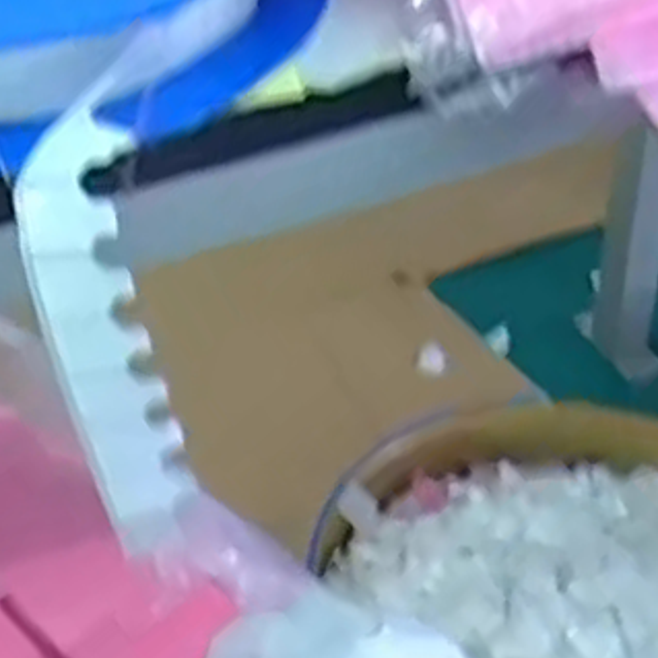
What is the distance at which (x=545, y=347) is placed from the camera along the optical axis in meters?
1.038

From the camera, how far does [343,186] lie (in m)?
0.427

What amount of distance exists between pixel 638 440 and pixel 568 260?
20.2cm

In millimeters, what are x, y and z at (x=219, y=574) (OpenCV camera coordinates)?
(-46, 103, 574)

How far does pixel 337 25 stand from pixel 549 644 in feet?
1.470

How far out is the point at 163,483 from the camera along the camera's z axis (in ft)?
1.432

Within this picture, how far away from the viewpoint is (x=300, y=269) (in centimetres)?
100.6

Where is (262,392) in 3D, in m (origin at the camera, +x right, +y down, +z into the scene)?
(-0.051, 0.049, 1.066)

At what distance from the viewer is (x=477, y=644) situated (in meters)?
0.798

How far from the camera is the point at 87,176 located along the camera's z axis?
378mm

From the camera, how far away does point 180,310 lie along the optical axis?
3.471 ft

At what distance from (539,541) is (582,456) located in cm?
8.1

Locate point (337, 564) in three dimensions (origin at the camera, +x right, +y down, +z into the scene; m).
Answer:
(0.005, 0.143, 0.840)

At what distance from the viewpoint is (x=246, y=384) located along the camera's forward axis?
1069 mm

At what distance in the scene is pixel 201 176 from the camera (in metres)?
0.408

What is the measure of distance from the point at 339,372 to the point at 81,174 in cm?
64.7
